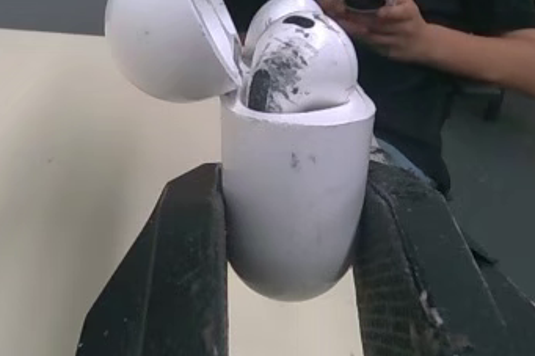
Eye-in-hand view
Planning a pinch grasp on the earbud seen at (305, 68): how wide is it in centimeters?
approximately 1.4 centimetres

